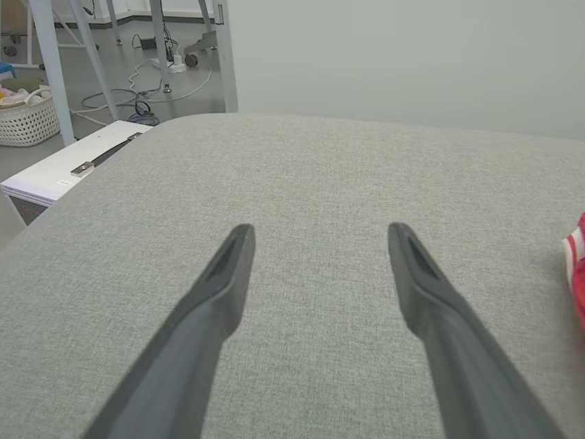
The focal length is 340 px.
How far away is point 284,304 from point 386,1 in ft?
1.897

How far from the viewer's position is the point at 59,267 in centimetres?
25.9

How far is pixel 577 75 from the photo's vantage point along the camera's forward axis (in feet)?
1.856

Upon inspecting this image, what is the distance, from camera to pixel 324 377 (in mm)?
190

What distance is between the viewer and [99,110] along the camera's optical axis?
4.683ft

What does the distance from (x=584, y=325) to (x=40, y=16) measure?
1.222m

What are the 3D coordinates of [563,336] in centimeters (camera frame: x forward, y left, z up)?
(19.8, -16.8, -7.2)

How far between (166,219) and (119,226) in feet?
0.130

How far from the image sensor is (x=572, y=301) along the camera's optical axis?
0.703ft

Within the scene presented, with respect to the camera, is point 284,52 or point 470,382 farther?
point 284,52

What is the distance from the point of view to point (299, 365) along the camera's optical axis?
7.69 inches

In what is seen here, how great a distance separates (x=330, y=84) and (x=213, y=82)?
1.204 meters

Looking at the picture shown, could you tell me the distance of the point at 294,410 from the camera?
17.9 cm

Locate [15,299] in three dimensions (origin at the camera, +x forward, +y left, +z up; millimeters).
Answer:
(239, 195, -56)

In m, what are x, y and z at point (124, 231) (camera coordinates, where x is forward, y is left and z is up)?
(0.285, 0.140, -0.010)

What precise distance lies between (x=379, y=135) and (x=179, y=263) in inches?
11.07

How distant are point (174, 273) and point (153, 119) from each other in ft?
4.231

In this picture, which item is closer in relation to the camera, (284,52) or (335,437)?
(335,437)

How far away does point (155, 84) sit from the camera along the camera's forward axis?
5.506 feet

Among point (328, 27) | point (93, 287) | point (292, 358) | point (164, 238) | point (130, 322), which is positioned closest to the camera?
point (292, 358)

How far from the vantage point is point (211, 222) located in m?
0.285

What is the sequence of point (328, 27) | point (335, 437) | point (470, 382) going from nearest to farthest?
point (470, 382) < point (335, 437) < point (328, 27)

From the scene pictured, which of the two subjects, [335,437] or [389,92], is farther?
[389,92]
